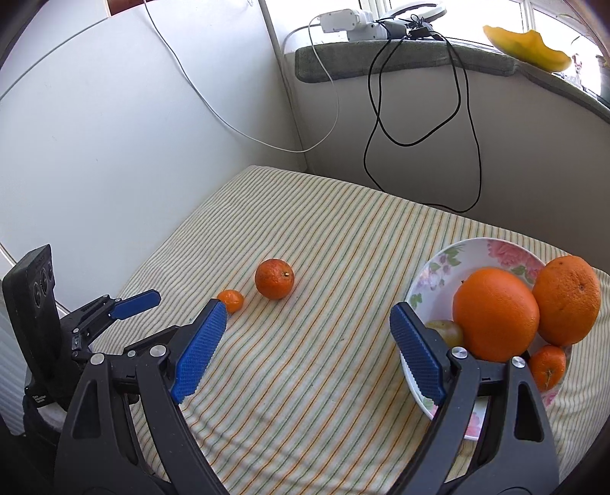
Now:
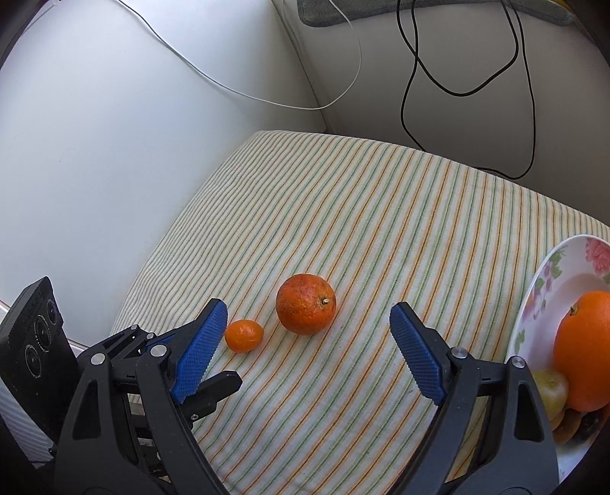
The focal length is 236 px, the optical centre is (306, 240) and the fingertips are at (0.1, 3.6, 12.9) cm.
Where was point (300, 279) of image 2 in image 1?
[272, 259]
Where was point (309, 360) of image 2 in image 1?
[274, 317]
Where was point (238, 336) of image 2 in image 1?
[226, 298]
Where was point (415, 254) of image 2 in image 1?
[351, 252]
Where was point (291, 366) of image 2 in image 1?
[262, 322]
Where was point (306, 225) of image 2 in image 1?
[281, 232]
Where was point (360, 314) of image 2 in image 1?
[310, 289]
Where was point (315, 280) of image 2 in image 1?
[281, 263]
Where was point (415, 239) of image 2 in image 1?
[352, 243]
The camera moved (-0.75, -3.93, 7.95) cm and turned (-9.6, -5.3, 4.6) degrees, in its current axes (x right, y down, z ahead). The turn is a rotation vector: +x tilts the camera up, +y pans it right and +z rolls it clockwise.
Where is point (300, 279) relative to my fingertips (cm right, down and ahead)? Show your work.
In image 1: (272, 259)
Lens distortion: small
Corrected for the turn = (272, 259) rotated by (9.6, 5.3, -4.6) degrees = (294, 221)
Disparity in y = 221 - 279 = -58 px
Pixels from centre = 221 - 240 = -19 px
Depth = (focal length × move down - pixels from centre × move ahead) / disparity = (236 × (-3.93) - (-19) × 7.95) / (-58) = (-927.48 - (-151.05)) / (-58) = -776.43 / (-58) = 13.4 cm
Right of the camera = (x - centre x) × depth / focal length = (300 - 306) × 13.4 / 236 = -0.3 cm
Down from the camera = (y - centre y) × depth / focal length = (279 - 240) × 13.4 / 236 = 2.2 cm
From the fingertips = (right, down, depth) - fingertips = (-0.3, 2.2, 13.4) - (0.1, 3.6, 12.9) = (-0.4, -1.4, 0.5) cm
Between the fingers? maybe
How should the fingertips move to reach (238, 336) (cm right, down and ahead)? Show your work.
In image 1: (226, 298)
Lens distortion: small
Corrected for the turn = (226, 298) rotated by (9.6, 5.3, -4.6) degrees = (255, 261)
Disparity in y = 261 - 336 = -75 px
Pixels from centre = 261 - 240 = 21 px
Depth = (focal length × move down - pixels from centre × move ahead) / disparity = (236 × (-3.93) - 21 × 7.95) / (-75) = (-927.48 - 166.95) / (-75) = -1094.43 / (-75) = 14.6 cm
Right of the camera ≈ -4.5 cm
Down from the camera ≈ 6.5 cm
From the fingertips = (right, down, depth) - fingertips = (-4.5, 6.5, 14.6) - (0.1, 3.6, 12.9) = (-4.6, 2.9, 1.7) cm
Between the fingers? no
